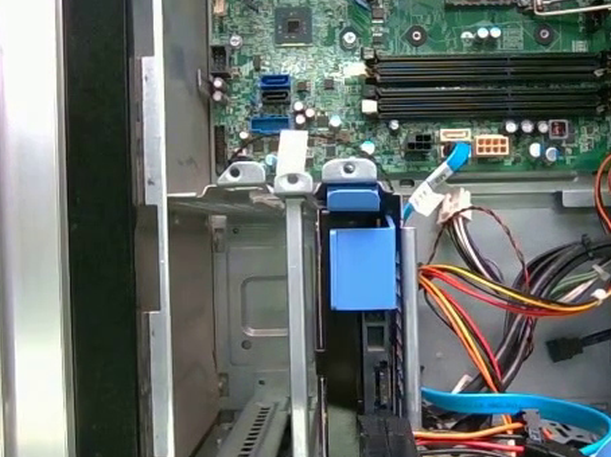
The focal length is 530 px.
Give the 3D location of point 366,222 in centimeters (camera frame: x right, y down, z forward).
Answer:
(2.0, -0.2, 17.2)

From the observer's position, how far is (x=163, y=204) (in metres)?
0.17

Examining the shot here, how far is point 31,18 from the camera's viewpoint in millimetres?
347

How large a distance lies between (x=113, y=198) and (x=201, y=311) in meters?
0.15

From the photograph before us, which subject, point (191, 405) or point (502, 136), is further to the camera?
point (502, 136)

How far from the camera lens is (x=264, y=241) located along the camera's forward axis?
329mm

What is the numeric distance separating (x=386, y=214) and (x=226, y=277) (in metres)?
0.18

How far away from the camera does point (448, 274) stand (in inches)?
10.29

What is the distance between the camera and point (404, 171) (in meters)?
0.31

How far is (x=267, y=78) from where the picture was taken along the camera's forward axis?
0.31 meters

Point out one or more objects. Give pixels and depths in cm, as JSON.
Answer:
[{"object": "motherboard", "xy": [431, 28], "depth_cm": 30.8}]

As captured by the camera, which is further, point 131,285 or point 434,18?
point 434,18

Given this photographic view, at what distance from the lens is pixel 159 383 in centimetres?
16.4

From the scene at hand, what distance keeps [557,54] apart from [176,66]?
0.21m

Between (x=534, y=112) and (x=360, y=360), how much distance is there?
20.1 centimetres

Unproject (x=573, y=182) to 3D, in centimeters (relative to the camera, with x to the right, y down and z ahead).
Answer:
(16.3, -2.8, 31.0)

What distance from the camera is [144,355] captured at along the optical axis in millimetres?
162

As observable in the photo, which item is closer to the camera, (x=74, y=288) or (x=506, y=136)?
(x=74, y=288)
